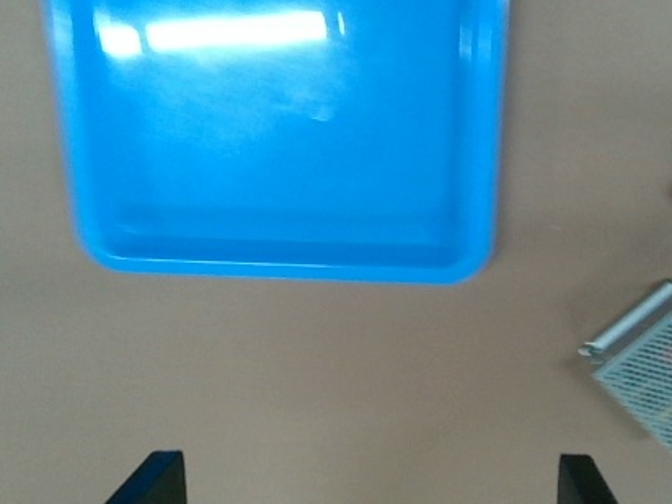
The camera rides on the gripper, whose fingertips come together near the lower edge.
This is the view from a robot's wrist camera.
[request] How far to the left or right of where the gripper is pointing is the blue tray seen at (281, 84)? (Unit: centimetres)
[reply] left 9.2
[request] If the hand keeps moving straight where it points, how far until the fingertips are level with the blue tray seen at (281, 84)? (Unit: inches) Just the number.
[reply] 13.7
